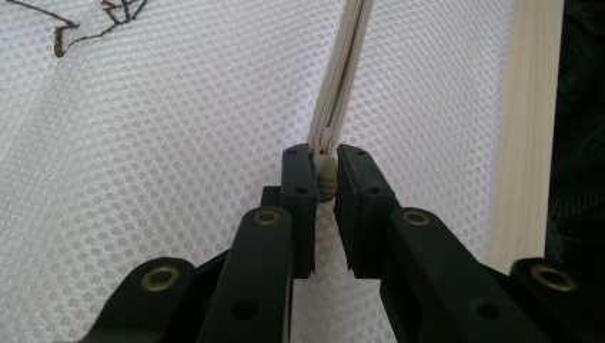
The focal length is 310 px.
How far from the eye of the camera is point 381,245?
81 mm

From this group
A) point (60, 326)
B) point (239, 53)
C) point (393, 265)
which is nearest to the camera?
point (393, 265)

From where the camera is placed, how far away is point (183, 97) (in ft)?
0.44

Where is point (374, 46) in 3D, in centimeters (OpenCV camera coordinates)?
(3.6, -6.2, 15.3)

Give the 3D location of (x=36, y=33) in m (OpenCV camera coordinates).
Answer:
(-0.115, -0.060, 0.133)

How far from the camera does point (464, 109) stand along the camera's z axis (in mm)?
150

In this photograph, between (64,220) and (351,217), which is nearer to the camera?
(351,217)

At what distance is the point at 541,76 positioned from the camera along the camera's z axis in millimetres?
161

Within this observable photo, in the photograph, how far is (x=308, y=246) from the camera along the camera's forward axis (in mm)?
79

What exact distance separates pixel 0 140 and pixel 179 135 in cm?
6.7

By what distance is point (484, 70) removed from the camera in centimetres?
15.8

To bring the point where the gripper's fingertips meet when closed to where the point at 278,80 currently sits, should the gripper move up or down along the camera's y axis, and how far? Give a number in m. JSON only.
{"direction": "up", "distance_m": 0.044}

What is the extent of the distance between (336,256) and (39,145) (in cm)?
12.6

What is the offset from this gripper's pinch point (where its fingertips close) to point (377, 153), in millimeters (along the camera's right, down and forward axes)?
(23, -10, 26)

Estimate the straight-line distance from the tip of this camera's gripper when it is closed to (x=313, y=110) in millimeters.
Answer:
38

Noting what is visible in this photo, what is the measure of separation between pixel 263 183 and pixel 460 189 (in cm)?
8.8

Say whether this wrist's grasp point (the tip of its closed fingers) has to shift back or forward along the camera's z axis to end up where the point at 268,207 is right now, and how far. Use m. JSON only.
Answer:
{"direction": "back", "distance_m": 0.036}

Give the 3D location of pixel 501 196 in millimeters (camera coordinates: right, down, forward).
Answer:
(91, 11, 140)

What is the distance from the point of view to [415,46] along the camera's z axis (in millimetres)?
156

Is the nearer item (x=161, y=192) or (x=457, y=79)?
(x=161, y=192)

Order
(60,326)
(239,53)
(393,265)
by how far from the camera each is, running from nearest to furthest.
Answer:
(393,265) → (60,326) → (239,53)

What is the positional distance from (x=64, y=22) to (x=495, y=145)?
0.20 m

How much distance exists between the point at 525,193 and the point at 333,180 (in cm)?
9.9

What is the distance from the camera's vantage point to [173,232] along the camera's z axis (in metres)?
0.12

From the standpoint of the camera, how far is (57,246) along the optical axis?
11.5 cm

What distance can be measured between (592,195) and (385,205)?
0.16 m

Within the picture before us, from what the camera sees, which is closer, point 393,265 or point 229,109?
point 393,265
